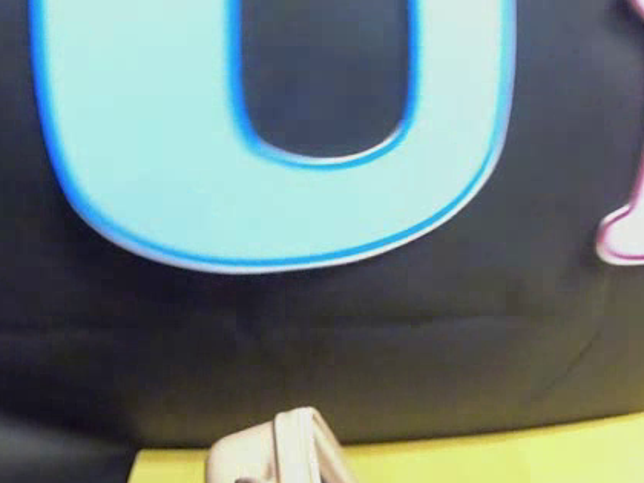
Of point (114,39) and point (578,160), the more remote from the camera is point (578,160).
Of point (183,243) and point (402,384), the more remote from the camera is point (402,384).
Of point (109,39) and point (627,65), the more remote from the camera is point (627,65).
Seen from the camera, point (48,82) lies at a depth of 9 in.
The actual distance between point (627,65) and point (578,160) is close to 4 in.
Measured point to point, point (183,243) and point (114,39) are 6 in apart.
